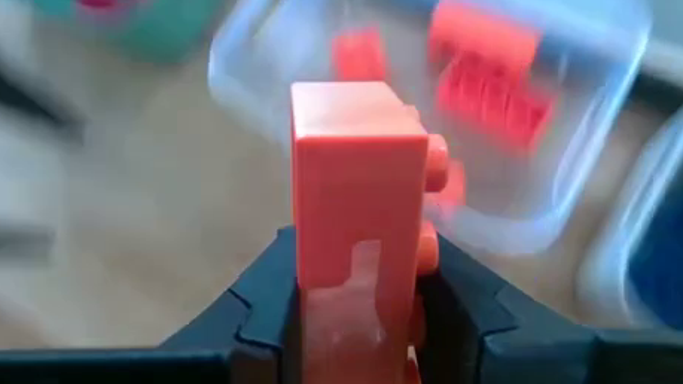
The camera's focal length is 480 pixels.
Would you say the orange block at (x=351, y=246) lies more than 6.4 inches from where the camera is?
nope
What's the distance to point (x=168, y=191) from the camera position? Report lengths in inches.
13.0
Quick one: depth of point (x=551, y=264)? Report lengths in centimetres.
29.6
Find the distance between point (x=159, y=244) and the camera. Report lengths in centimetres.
32.0
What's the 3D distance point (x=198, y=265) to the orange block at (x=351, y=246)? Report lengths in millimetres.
261
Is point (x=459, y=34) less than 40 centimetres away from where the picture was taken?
yep
